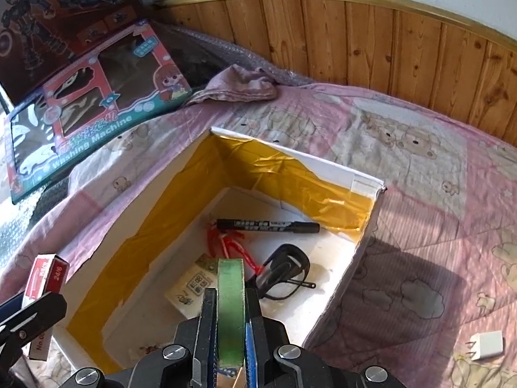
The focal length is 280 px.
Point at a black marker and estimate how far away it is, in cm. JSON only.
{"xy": [223, 224], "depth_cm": 37.2}
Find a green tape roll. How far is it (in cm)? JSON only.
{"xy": [230, 274], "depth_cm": 11.5}
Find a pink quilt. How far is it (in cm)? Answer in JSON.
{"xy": [468, 206], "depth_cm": 32.2}
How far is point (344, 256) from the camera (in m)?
0.336
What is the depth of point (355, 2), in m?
0.361
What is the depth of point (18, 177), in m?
0.528
